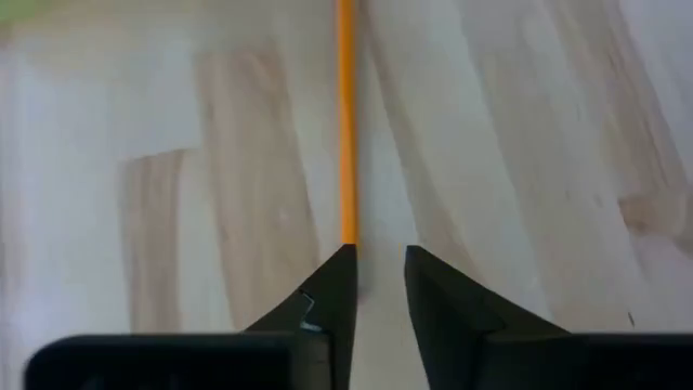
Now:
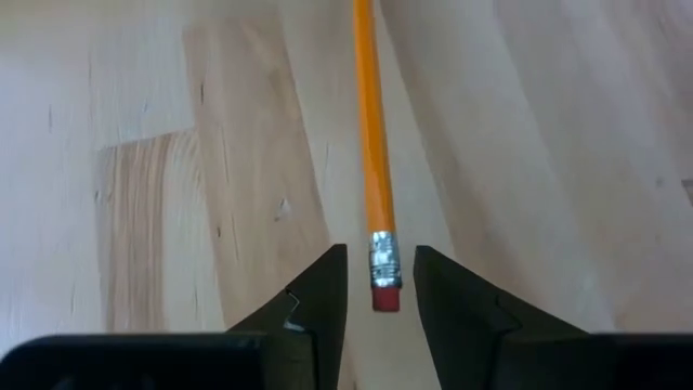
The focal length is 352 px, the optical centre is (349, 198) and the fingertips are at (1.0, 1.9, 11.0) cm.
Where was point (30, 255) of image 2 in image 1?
[64, 254]
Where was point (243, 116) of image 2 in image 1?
[246, 135]
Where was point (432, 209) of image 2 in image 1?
[405, 216]
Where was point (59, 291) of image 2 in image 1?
[89, 286]
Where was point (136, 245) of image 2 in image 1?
[155, 247]
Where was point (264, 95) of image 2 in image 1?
[265, 116]
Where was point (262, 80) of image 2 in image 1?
[263, 102]
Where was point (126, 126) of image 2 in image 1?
[144, 141]
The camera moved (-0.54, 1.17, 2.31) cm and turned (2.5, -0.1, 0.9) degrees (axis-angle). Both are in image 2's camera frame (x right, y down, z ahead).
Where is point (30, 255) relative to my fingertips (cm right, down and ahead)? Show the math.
Match in image 1: (64, 254)
Lens distortion: small
Without the rotation = (64, 254) rotated by (-2.5, 0.1, -0.9) degrees = (64, 274)
Shift in x = 64 - 30 = 34 px
Pixels from centre = 64 - 349 = -285 px
Depth = (focal length * move right - pixels from centre * move ahead) / shift = (352 * (-0.54) - (-285) * 2.31) / 34 = (-190.08 - (-658.35)) / 34 = 468.27 / 34 = 13.8 cm
Right of the camera ≈ -12.7 cm
Down from the camera ≈ 2.2 cm
Offset = (right, down, depth) - fingertips = (-12.7, 2.2, 13.8) - (1.0, 1.9, 11.0) = (-13.7, 0.3, 2.8) cm
Would closing now pinch that exact spot? no
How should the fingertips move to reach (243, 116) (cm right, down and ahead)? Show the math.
Match in image 1: (246, 135)
Lens distortion: small
Without the rotation = (246, 135) rotated by (-2.5, 0.1, -0.9) degrees = (247, 152)
Shift in y = 152 - 116 = 36 px
Pixels from centre = 152 - 198 = -46 px
Depth = (focal length * move down - pixels from centre * move ahead) / shift = (352 * 1.17 - (-46) * 2.31) / 36 = (411.84 - (-106.26)) / 36 = 518.1 / 36 = 14.4 cm
Right of the camera = (x - centre x) * depth / focal length = (243 - 349) * 14.4 / 352 = -4.3 cm
Down from the camera = (y - centre y) * depth / focal length = (116 - 198) * 14.4 / 352 = -3.4 cm
Offset = (right, down, depth) - fingertips = (-4.3, -3.4, 14.4) - (1.0, 1.9, 11.0) = (-5.3, -5.3, 3.4) cm
Would closing now pinch that exact spot? no
